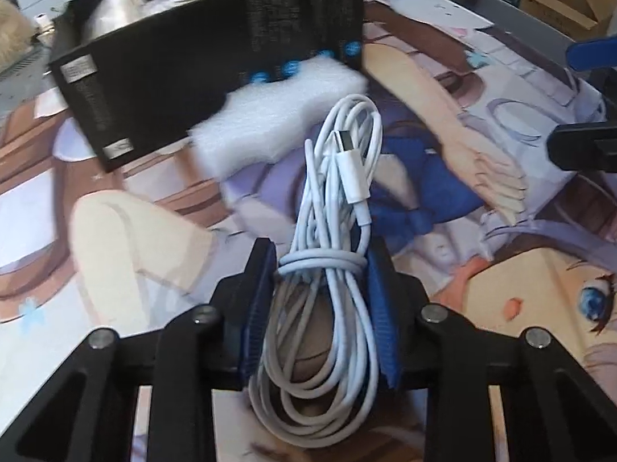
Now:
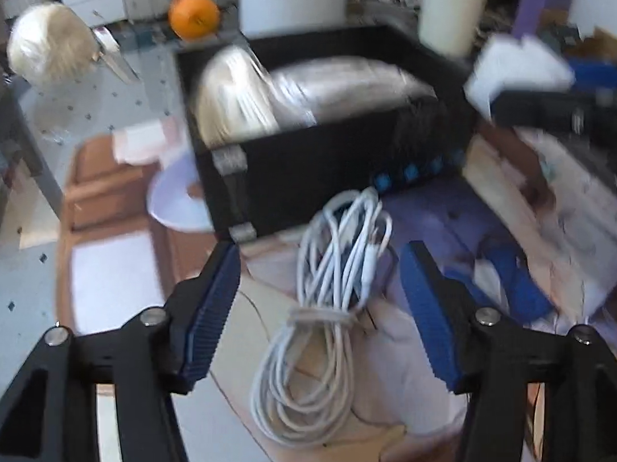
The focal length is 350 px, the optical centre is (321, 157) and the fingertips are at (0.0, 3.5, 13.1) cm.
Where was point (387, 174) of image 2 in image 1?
[265, 72]
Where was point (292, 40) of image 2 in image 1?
out of view
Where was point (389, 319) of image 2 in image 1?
[257, 219]
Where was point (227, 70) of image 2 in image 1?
[108, 4]
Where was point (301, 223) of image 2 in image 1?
[182, 136]
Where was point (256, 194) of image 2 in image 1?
[117, 103]
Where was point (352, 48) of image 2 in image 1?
out of view
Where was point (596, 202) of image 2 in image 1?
[540, 89]
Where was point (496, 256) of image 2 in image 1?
[400, 147]
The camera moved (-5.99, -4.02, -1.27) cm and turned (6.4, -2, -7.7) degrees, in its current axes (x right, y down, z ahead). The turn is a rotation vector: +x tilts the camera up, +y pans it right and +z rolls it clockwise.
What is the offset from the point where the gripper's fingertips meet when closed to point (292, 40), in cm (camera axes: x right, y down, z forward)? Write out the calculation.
Match in image 1: out of view, so can't triangulate
Depth by eye ≈ 24.6 cm
Right of the camera ≈ -2.1 cm
Down from the camera ≈ -8.6 cm
From the fingertips = (right, down, depth) − fingertips = (-2.1, -8.6, 24.6) − (0.0, 3.5, 13.1) = (-2.1, -12.1, 11.5) cm
If I closed now, would that point be between the fingertips? no
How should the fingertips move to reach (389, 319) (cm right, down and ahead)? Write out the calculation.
Match in image 1: (257, 219)
Lens distortion: large, but it has little effect on this depth
Corrected for the turn = (257, 219) rotated by (-6.4, 2, 7.7) degrees = (258, 251)
Disparity in x = 258 − 389 = -131 px
Pixels from centre = 258 − 321 = -63 px
Depth = (focal length × move right − pixels from centre × move ahead) ÷ disparity = (350 × (-5.99) − (-63) × (-1.27)) ÷ (-131) = (-2096.5 − 80.01) ÷ (-131) = -2176.51 ÷ (-131) = 16.6 cm
Right of the camera ≈ 3.6 cm
Down from the camera ≈ 8.4 cm
From the fingertips = (right, down, depth) − fingertips = (3.6, 8.4, 16.6) − (0.0, 3.5, 13.1) = (3.6, 4.9, 3.5) cm
If I closed now, would that point be between the fingertips? no
